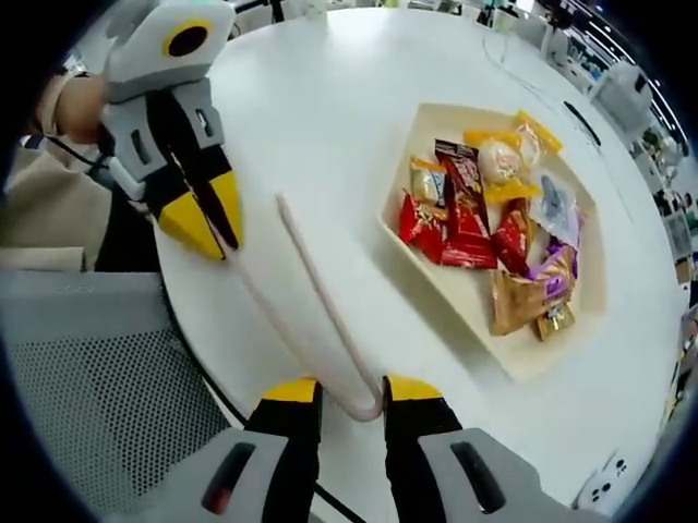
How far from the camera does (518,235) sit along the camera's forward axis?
12.3cm

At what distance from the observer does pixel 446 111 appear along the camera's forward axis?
140mm

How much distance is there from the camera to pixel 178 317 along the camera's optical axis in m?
0.133

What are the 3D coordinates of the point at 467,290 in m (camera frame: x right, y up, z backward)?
(0.070, -0.012, -0.128)

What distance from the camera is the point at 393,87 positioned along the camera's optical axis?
7.48 inches

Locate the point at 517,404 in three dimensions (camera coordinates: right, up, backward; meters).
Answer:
(0.119, -0.097, -0.113)

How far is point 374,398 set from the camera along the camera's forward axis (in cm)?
12.1

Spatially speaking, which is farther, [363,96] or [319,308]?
[363,96]

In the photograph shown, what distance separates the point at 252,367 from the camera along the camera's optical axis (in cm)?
12.6

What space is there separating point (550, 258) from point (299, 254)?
17.1cm

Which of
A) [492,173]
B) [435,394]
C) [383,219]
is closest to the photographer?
[435,394]

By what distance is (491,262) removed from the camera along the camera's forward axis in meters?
0.122

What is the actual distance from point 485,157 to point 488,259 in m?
0.080

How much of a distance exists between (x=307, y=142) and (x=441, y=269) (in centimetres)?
14.4

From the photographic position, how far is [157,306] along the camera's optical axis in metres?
0.136

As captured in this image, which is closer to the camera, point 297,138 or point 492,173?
point 492,173

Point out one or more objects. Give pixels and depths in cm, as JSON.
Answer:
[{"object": "worktop", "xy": [326, 99], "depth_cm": 18.4}, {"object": "tray", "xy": [513, 362], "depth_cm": 10.9}, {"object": "wrapped snacks", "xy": [458, 217], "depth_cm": 12.5}]

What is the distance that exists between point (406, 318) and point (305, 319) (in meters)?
0.059
